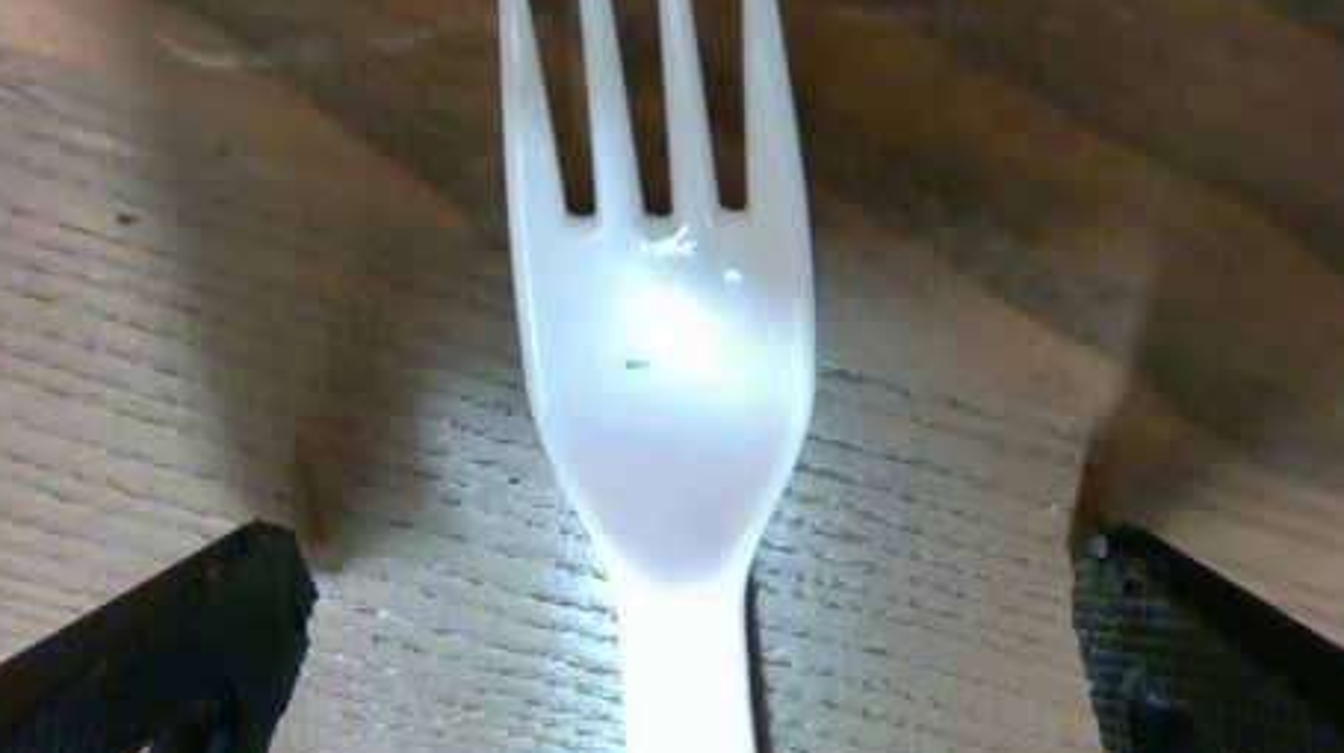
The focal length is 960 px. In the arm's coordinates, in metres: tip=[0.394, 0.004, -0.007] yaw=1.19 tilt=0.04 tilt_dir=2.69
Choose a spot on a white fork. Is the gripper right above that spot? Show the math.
White fork: at (663, 299)
Going straight down, the gripper lands at: (672, 579)
Offset right in the picture ~ -0.001 m
Offset up in the picture ~ 0.032 m
Picture right, in the arm's axes = (cos(yaw), sin(yaw)) = (cos(1.19), sin(1.19)) = (0.372, 0.928)
Picture up, in the arm's axes = (-sin(yaw), cos(yaw)) = (-0.928, 0.372)
Move = offset right * picture right + offset up * picture up = -0.001 * (0.372, 0.928) + 0.032 * (-0.928, 0.372) = (-0.030, 0.011) m
Goal = tip + move = (0.394, 0.004) + (-0.030, 0.011) = (0.364, 0.015) m
Length of the move = sqrt((-0.030)**2 + 0.011**2) = 0.032 m
Lined up (within 0.02 m)? 0.032 >= 0.02, so no
